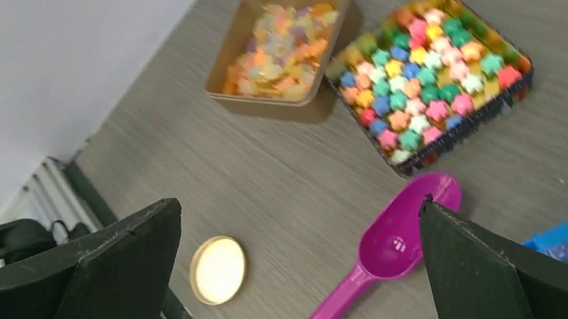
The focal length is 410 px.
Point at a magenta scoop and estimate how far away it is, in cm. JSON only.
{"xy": [389, 251], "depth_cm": 42.0}
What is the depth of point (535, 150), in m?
0.411
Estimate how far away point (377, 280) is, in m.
0.434
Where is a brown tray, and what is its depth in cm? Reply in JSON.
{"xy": [314, 107], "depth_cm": 51.5}
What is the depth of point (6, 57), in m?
0.686
